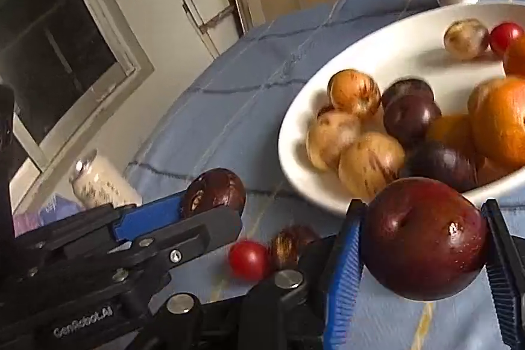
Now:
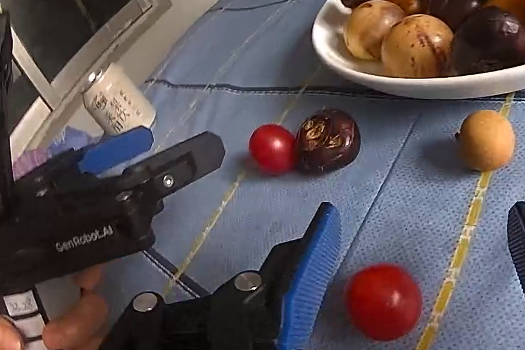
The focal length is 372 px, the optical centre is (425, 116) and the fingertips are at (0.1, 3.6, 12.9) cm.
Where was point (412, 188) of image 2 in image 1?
[370, 301]
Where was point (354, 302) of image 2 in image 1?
out of view
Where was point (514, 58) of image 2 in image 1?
[455, 187]
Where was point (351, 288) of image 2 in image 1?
out of view
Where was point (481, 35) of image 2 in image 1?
[420, 170]
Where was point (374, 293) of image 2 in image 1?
out of view
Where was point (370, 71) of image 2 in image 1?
[330, 188]
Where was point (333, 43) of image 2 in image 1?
[297, 154]
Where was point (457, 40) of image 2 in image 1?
[404, 168]
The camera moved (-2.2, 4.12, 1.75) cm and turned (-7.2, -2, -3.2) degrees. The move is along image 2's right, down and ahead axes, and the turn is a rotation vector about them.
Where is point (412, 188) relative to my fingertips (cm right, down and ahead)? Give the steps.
In image 1: (370, 301)
Lens distortion: too large to triangulate
Depth by eye ≈ 18.2 cm
Right of the camera = (x - centre x) × depth / focal length = (412 - 425) × 18.2 / 372 = -0.6 cm
Down from the camera = (y - centre y) × depth / focal length = (188 - 116) × 18.2 / 372 = 3.5 cm
Offset = (right, down, depth) - fingertips = (-0.6, 3.5, 18.2) - (0.1, 3.6, 12.9) = (-0.7, -0.1, 5.3) cm
Would the fingertips close on that exact spot? no
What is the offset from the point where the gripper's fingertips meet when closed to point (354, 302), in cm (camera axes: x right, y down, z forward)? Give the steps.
In image 1: out of view, so can't triangulate
Depth by eye ≈ 12.3 cm
Right of the camera ≈ -2.6 cm
Down from the camera ≈ 6.9 cm
Offset = (right, down, depth) - fingertips = (-2.6, 6.9, 12.3) - (0.1, 3.6, 12.9) = (-2.7, 3.3, -0.6) cm
Would the fingertips close on that exact spot? no
